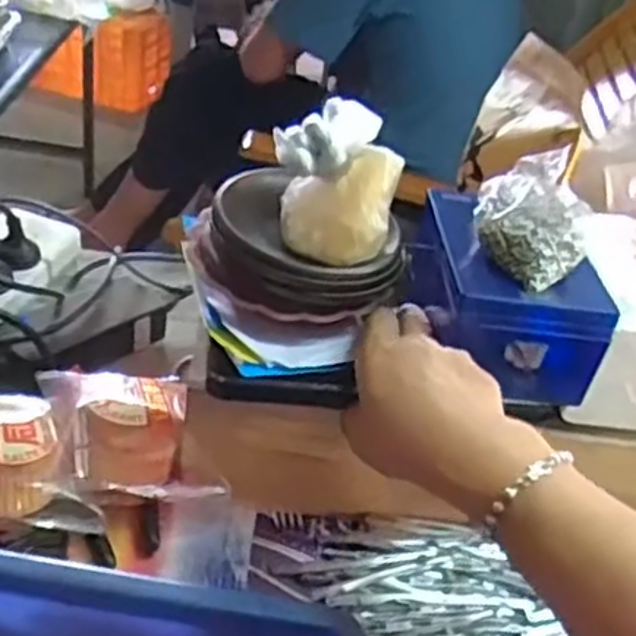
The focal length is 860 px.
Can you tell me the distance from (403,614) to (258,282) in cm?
21.5

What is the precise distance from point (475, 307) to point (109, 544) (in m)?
0.26

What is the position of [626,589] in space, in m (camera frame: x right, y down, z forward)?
(0.122, 0.108, 0.339)

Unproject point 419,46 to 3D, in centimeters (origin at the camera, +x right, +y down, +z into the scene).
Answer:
(15.8, -42.3, 136.9)

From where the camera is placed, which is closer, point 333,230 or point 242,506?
point 333,230

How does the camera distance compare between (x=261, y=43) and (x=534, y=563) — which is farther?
(x=261, y=43)

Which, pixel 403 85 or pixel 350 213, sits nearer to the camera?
pixel 350 213

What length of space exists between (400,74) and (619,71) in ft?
1.53

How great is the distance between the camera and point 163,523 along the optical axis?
21.43 inches

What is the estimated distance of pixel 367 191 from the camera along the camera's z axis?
492 millimetres

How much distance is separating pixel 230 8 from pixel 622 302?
2.14 meters

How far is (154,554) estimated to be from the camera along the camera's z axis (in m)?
0.52

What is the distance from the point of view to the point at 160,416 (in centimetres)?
52.8

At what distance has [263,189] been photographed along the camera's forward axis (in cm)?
54.5

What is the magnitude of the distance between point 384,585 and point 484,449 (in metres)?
0.18

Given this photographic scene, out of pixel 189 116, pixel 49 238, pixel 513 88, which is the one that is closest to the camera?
pixel 49 238

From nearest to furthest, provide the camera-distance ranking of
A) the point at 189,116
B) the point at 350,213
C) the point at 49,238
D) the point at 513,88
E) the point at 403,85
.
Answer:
the point at 350,213 < the point at 49,238 < the point at 513,88 < the point at 403,85 < the point at 189,116

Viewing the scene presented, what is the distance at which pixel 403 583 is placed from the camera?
52.7cm

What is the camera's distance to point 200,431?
536 mm

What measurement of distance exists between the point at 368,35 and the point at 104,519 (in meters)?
1.04

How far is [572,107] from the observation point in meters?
0.75

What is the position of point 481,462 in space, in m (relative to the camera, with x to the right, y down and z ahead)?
(0.073, 0.064, 0.383)

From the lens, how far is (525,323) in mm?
477
